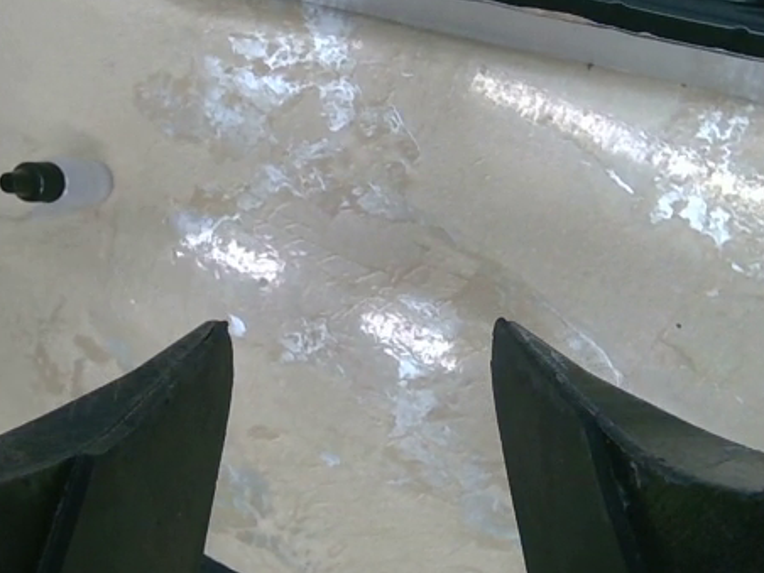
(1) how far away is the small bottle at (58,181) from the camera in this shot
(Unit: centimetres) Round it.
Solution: 26 cm
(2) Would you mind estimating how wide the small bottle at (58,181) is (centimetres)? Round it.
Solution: 2 cm
